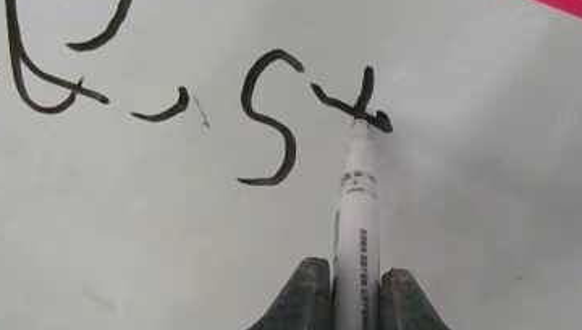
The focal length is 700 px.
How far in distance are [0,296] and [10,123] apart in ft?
0.32

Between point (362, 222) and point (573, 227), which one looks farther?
point (573, 227)

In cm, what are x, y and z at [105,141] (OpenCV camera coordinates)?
(-5.7, -0.7, 22.7)

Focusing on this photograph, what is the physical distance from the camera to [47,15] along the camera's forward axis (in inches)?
8.05

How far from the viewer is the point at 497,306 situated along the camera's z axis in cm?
19.5

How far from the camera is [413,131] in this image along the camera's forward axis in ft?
0.59

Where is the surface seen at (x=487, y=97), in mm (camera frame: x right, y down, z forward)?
(49, -17, 169)

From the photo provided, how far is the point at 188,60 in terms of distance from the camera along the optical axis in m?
0.20

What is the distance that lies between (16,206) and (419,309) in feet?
0.63

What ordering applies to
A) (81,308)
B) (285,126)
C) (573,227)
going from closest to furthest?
(573,227) < (285,126) < (81,308)

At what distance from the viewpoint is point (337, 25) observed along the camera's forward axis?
0.570 feet

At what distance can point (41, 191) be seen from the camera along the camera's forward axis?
0.25 metres

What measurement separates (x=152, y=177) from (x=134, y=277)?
5.0 centimetres

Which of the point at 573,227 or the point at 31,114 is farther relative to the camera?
the point at 31,114

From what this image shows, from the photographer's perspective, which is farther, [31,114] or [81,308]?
[81,308]

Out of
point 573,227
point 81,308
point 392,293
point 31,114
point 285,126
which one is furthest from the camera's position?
point 81,308

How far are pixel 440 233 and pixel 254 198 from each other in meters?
0.06

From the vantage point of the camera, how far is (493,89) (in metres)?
0.17

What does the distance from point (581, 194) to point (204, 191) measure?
114 mm

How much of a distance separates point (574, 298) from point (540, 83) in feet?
0.21

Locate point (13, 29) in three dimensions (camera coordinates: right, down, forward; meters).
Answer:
(-0.078, -0.038, 0.212)

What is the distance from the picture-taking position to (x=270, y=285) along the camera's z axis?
233 mm

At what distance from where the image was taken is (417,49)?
169 mm
